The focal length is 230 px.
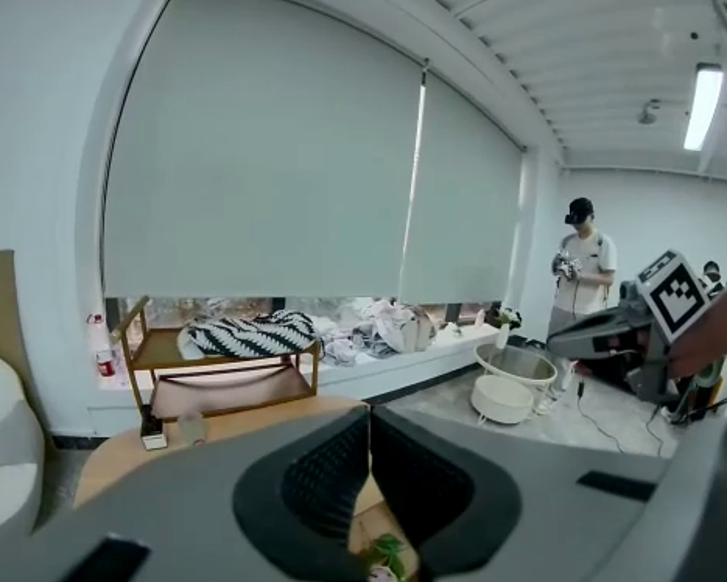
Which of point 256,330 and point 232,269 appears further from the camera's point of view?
point 232,269

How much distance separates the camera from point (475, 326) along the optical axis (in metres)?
2.402

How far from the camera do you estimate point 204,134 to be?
87.4 cm

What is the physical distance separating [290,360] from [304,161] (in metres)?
1.060

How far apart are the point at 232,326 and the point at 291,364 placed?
0.458m

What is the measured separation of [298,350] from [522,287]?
270.6 cm

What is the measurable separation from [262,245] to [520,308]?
280.5 centimetres

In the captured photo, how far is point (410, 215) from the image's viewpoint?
1.595 metres

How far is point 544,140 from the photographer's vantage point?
2132mm

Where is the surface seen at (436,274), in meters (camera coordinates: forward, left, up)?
(1.863, -0.595, 0.135)

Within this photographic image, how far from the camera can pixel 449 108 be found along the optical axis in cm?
157.5

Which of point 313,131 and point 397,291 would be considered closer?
point 313,131

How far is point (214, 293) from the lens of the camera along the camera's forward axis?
106.9 cm

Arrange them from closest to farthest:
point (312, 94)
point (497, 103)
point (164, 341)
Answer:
point (164, 341) < point (312, 94) < point (497, 103)

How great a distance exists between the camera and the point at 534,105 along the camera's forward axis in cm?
178.5

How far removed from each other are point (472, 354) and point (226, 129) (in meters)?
2.506

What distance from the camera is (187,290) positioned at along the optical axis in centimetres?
99.8

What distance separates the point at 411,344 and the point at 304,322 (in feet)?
3.047

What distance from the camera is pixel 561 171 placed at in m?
2.657

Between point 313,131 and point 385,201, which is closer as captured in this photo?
point 313,131

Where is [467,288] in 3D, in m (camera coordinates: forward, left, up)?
(2.144, -1.000, 0.025)

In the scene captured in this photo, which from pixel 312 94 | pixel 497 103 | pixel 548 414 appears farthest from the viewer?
pixel 497 103

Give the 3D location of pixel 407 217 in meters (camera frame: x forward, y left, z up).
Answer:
(1.580, -0.301, 0.516)
